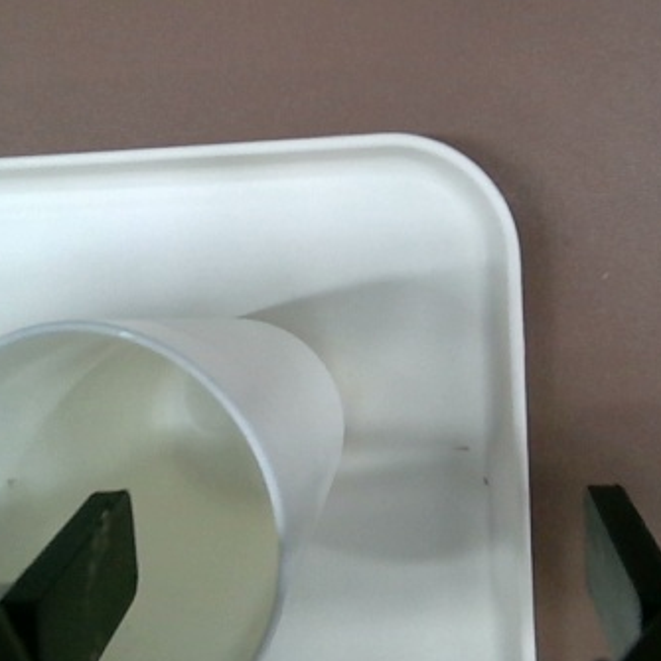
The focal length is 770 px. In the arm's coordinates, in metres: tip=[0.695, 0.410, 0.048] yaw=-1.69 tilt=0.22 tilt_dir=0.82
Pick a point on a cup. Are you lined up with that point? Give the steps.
Cup: pixel (204, 466)
Where the gripper would land: (397, 443)
Offset right in the image ≈ -0.055 m
Offset up in the image ≈ -0.008 m
Image right, in the arm's axes = (cos(yaw), sin(yaw)) = (cos(-1.69), sin(-1.69)) = (-0.119, -0.993)
Image up, in the arm's axes = (-sin(yaw), cos(yaw)) = (0.993, -0.119)
Move = offset right × image right + offset up × image up = -0.055 × (-0.119, -0.993) + (-0.008) × (0.993, -0.119) = (-0.001, 0.056) m
Target = tip + move = (0.695, 0.410) + (-0.001, 0.056) = (0.694, 0.466) m
Distance to move = √((-0.001)² + 0.056²) = 0.056 m
Lined up (within 0.02 m)? 0.056 ≥ 0.02, so no
